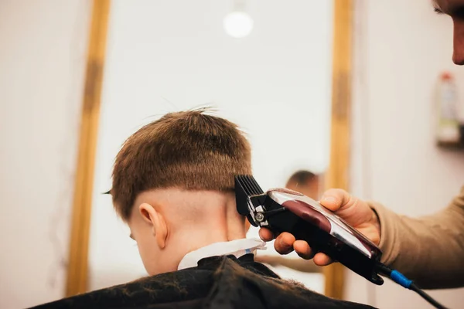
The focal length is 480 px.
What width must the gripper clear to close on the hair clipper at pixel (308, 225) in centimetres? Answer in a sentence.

In reality, the hair clipper at pixel (308, 225) is 4.3 cm wide.

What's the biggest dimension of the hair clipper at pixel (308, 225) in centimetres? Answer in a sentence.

Taking its longest dimension, the hair clipper at pixel (308, 225) measures about 17.5 cm.

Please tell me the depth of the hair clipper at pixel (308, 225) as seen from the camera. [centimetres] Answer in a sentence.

The estimated depth of the hair clipper at pixel (308, 225) from the camera is 51.0 cm.

